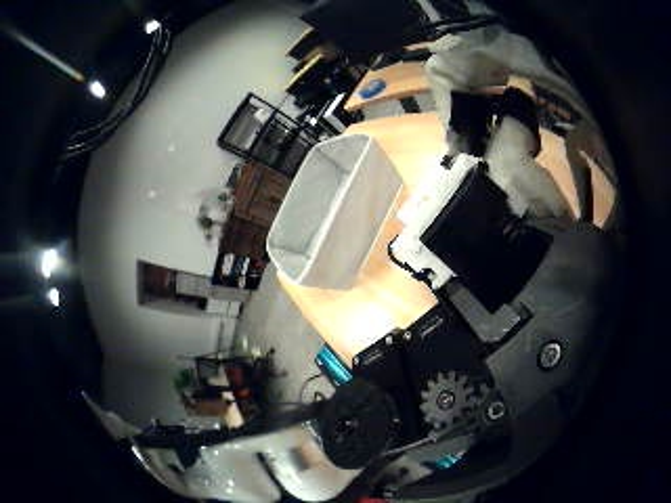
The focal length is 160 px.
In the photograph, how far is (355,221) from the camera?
0.31m

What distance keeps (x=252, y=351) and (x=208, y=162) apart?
3.05 m

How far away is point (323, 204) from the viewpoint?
511 millimetres

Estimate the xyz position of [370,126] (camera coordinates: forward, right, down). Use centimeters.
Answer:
(51.1, 13.3, -46.8)

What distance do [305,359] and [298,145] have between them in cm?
310.8

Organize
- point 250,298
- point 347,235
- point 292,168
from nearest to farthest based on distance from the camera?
point 347,235
point 292,168
point 250,298

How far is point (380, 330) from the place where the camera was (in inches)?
12.39

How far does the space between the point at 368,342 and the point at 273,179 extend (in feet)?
7.53

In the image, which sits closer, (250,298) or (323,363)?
(323,363)

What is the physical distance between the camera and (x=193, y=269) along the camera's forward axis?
1.91m

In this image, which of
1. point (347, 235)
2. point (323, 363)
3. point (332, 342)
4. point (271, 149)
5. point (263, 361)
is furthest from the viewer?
point (271, 149)

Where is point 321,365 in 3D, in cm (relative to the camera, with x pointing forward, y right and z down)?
(46.8, -4.8, 40.9)

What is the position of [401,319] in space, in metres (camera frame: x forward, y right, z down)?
(0.292, 0.134, 0.147)

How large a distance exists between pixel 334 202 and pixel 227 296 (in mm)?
2911

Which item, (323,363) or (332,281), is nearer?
(332,281)

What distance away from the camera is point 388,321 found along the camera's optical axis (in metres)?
0.31

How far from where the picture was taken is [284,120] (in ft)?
6.63

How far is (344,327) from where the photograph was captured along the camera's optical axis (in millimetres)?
377

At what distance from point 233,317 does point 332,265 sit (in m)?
3.48

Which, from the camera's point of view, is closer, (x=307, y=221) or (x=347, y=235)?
(x=347, y=235)

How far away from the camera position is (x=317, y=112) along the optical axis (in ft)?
6.09

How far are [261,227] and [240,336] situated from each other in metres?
2.35

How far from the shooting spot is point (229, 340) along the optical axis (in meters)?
2.75
